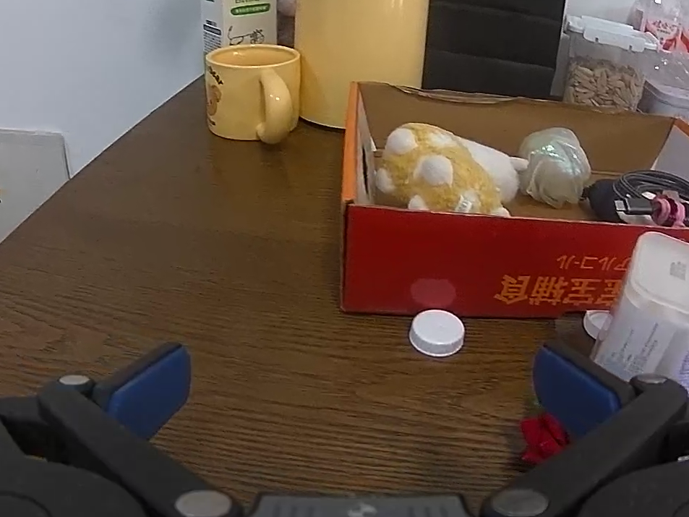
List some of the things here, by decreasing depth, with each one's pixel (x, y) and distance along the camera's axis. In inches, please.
- clear plastic food container: [609, 63]; 23.3 in
- yellow mug: [253, 90]; 19.0 in
- orange and white plush toy: [421, 166]; 13.2 in
- white round cap: [594, 322]; 11.6 in
- white round cap: [433, 332]; 11.2 in

